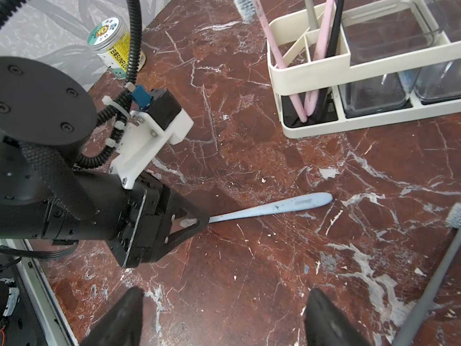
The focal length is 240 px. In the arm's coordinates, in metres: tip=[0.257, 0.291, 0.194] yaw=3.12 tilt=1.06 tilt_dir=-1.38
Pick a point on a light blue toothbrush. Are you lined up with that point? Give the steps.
Light blue toothbrush: at (273, 207)
Spot straight below the gripper: (287, 312)
Gap right in the image: about -0.002 m
Gap up in the image: about 0.102 m
Image right, in the arm's axes = (cos(yaw), sin(yaw)) = (cos(3.12), sin(3.12)) = (-1.000, 0.022)
Image up, in the arm's axes = (-sin(yaw), cos(yaw)) = (-0.022, -1.000)
Move = gap right * image right + gap up * image up = -0.002 * (-1.000, 0.022) + 0.102 * (-0.022, -1.000) = (0.000, -0.102) m
Target = tip + move = (0.257, 0.291) + (0.000, -0.102) = (0.257, 0.189) m
Distance to move = sqrt(0.000^2 + (-0.102)^2) = 0.102 m
Lined up (within 0.02 m)? 0.102 >= 0.02, so no
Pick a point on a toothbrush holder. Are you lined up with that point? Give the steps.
Toothbrush holder: at (407, 53)
Spot straight below the gripper: (287, 312)
Gap right in the image: about 0.143 m
Gap up in the image: about 0.183 m
Image right, in the arm's axes = (cos(yaw), sin(yaw)) = (cos(3.12), sin(3.12)) = (-1.000, 0.022)
Image up, in the arm's axes = (-sin(yaw), cos(yaw)) = (-0.022, -1.000)
Move = gap right * image right + gap up * image up = 0.143 * (-1.000, 0.022) + 0.183 * (-0.022, -1.000) = (-0.147, -0.180) m
Target = tip + move = (0.257, 0.291) + (-0.147, -0.180) = (0.110, 0.111) m
Distance to move = sqrt((-0.147)^2 + (-0.180)^2) = 0.232 m
Lined up (within 0.02 m)? 0.232 >= 0.02, so no
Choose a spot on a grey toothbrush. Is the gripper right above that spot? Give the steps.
Grey toothbrush: at (437, 277)
Spot straight below the gripper: (287, 312)
Gap right in the image: about 0.133 m
Gap up in the image: about 0.024 m
Image right, in the arm's axes = (cos(yaw), sin(yaw)) = (cos(3.12), sin(3.12)) = (-1.000, 0.022)
Image up, in the arm's axes = (-sin(yaw), cos(yaw)) = (-0.022, -1.000)
Move = gap right * image right + gap up * image up = 0.133 * (-1.000, 0.022) + 0.024 * (-0.022, -1.000) = (-0.134, -0.021) m
Target = tip + move = (0.257, 0.291) + (-0.134, -0.021) = (0.123, 0.270) m
Distance to move = sqrt((-0.134)^2 + (-0.021)^2) = 0.136 m
Lined up (within 0.02 m)? 0.136 >= 0.02, so no
